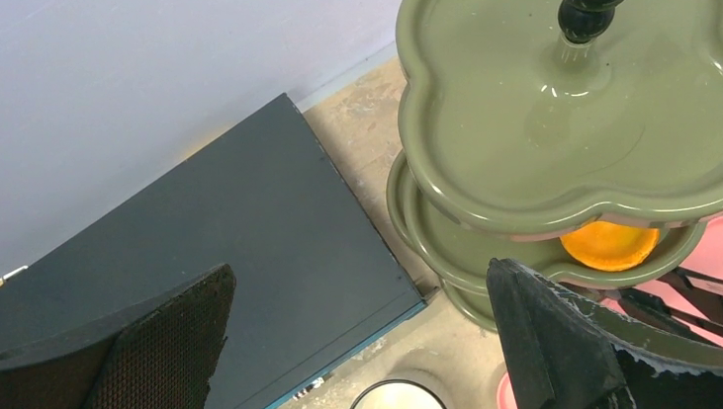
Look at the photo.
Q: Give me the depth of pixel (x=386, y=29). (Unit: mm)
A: About 527 mm.
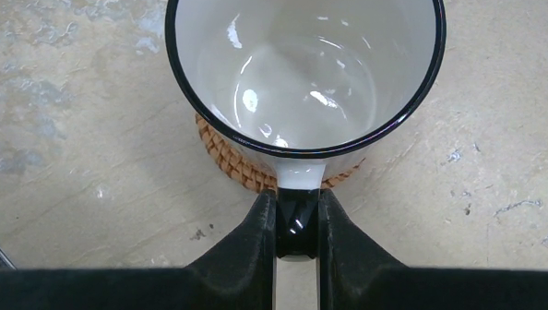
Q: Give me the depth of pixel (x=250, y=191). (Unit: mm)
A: About 229 mm.
